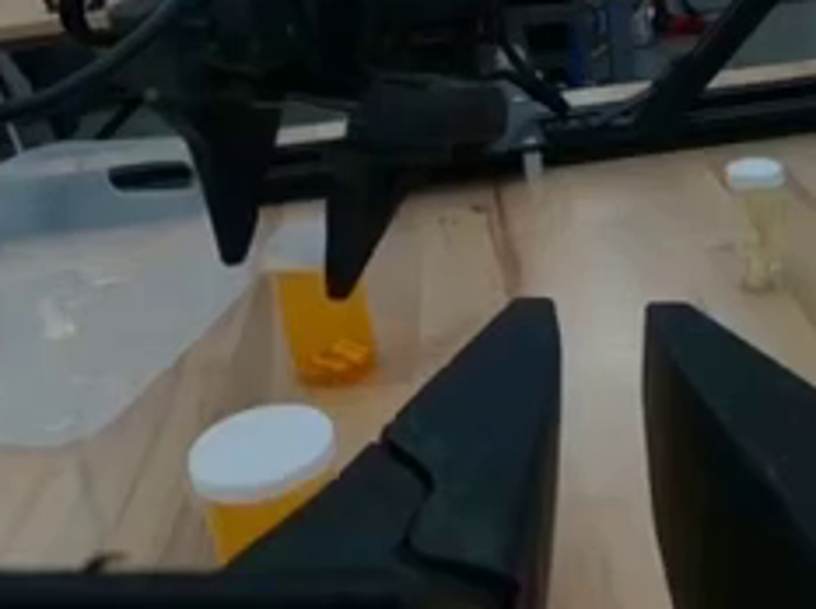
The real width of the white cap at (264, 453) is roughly 1.8 inches.
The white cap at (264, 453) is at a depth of 13.7 inches.
